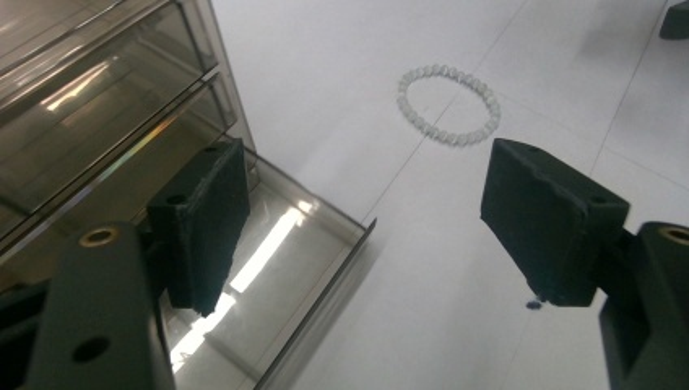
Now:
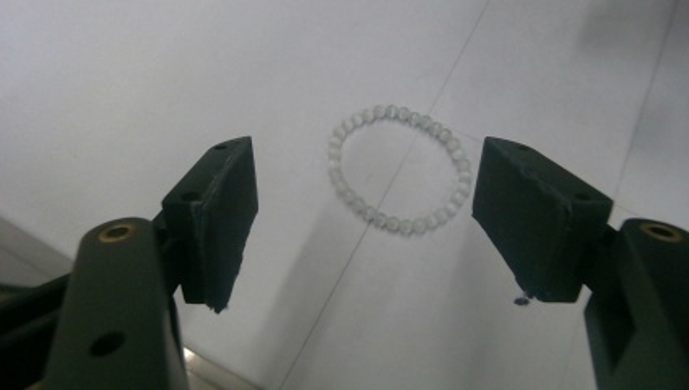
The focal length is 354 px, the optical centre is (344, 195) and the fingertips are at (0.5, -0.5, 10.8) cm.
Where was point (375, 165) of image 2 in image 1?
[431, 101]
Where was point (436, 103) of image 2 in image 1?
[476, 70]
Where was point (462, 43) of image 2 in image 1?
[496, 35]
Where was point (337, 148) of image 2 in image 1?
[405, 86]
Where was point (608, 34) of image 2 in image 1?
[602, 45]
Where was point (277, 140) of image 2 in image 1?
[361, 79]
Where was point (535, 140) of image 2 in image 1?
[546, 102]
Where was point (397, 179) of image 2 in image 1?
[446, 112]
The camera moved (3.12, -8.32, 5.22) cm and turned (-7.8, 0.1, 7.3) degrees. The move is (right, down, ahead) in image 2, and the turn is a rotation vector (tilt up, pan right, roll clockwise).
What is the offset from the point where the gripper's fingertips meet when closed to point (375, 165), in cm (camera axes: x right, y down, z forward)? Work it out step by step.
Same point in image 1: (431, 101)
Lens distortion: small
Corrected for the turn = (431, 101) rotated by (7.8, -0.1, -7.3) degrees = (418, 36)
Disparity in y = 36 − 165 = -129 px
Pixels from centre = 36 − 195 = -159 px
Depth = (focal length × move down − pixels from centre × move ahead) ÷ disparity = (354 × (-8.32) − (-159) × 5.22) ÷ (-129) = (-2945.28 − (-829.98)) ÷ (-129) = -2115.3 ÷ (-129) = 16.4 cm
Right of the camera = (x − centre x) × depth ÷ focal length = (375 − 344) × 16.4 ÷ 354 = 1.4 cm
Down from the camera = (y − centre y) × depth ÷ focal length = (165 − 195) × 16.4 ÷ 354 = -1.4 cm
Offset = (right, down, depth) − fingertips = (1.4, -1.4, 16.4) − (0.5, -0.5, 10.8) = (0.9, -0.9, 5.6) cm
Between the fingers? no
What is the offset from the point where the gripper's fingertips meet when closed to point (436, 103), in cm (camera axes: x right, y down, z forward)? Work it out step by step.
Same point in image 1: (476, 70)
Lens distortion: small
Corrected for the turn = (476, 70) rotated by (7.8, -0.1, -7.3) degrees = (463, -4)
Disparity in y = -4 − 103 = -107 px
Pixels from centre = -4 − 195 = -199 px
Depth = (focal length × move down − pixels from centre × move ahead) ÷ disparity = (354 × (-8.32) − (-199) × 5.22) ÷ (-107) = (-2945.28 − (-1038.78)) ÷ (-107) = -1906.5 ÷ (-107) = 17.8 cm
Right of the camera = (x − centre x) × depth ÷ focal length = (436 − 344) × 17.8 ÷ 354 = 4.6 cm
Down from the camera = (y − centre y) × depth ÷ focal length = (103 − 195) × 17.8 ÷ 354 = -4.6 cm
Offset = (right, down, depth) − fingertips = (4.6, -4.6, 17.8) − (0.5, -0.5, 10.8) = (4.1, -4.1, 7.0) cm
Between the fingers? no
